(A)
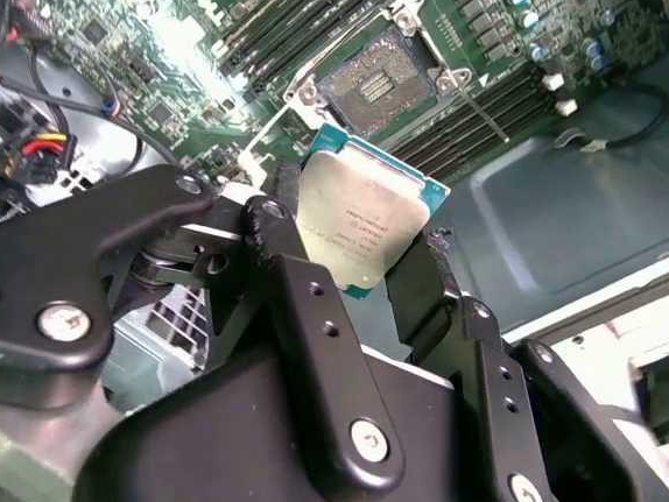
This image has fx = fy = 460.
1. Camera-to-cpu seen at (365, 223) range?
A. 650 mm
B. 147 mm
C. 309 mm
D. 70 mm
B
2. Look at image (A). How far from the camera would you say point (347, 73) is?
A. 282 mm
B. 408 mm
A
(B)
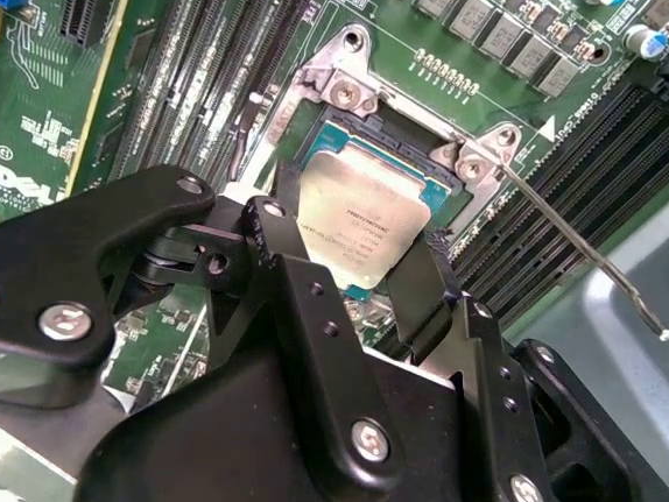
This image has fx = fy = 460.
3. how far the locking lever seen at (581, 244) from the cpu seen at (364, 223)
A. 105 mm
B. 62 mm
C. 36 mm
B
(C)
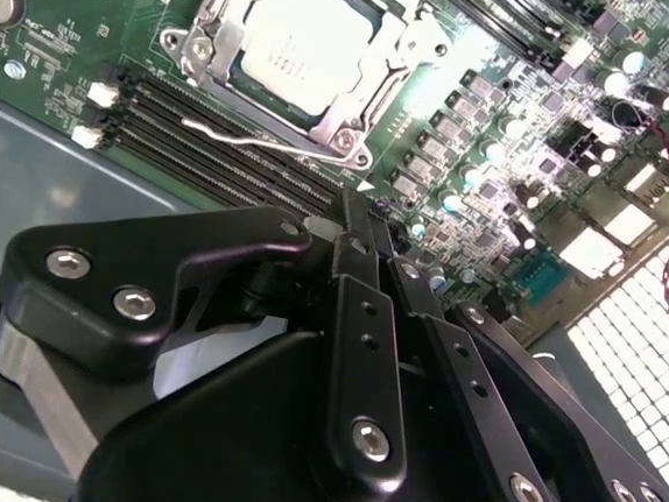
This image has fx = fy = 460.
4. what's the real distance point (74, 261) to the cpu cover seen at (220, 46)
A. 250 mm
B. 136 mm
B
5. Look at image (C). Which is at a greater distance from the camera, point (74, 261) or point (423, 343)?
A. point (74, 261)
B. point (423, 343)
B
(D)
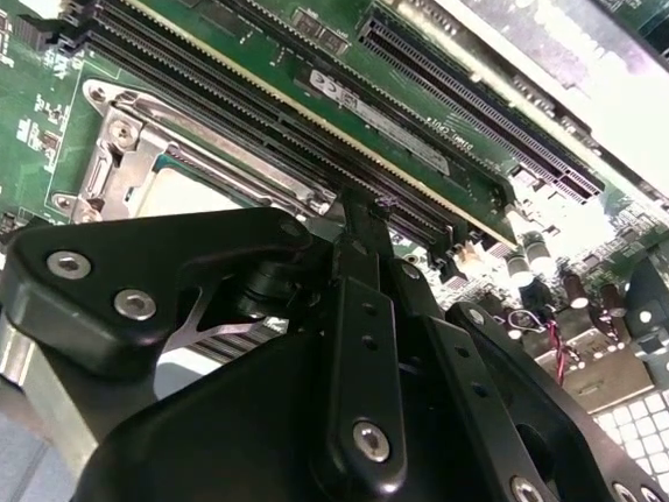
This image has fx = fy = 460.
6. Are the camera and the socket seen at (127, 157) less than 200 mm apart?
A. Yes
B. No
A
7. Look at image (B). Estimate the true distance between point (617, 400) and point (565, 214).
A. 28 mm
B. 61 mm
B
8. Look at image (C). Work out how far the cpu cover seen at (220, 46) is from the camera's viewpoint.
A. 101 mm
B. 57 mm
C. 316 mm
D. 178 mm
D
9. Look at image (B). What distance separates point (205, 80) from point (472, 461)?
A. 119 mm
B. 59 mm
A
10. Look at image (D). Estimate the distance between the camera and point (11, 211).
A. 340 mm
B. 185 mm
B
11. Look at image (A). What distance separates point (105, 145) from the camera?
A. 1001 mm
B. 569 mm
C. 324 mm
C
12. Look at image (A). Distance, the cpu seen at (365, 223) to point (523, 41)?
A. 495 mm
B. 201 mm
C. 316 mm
B
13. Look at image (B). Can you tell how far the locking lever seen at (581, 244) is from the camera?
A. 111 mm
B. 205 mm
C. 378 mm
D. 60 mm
A
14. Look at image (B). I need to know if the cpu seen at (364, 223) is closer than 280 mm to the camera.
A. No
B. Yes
B
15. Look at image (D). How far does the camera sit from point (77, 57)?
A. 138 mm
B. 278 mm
A
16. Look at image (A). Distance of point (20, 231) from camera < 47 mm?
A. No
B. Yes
A
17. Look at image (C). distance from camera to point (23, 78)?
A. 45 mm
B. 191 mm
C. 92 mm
B
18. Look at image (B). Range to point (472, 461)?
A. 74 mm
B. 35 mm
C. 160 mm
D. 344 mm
A
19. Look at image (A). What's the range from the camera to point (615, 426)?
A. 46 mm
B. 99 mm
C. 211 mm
B
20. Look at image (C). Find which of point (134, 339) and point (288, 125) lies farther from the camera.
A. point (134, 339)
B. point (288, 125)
B
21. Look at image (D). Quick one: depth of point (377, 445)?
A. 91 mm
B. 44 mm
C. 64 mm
C
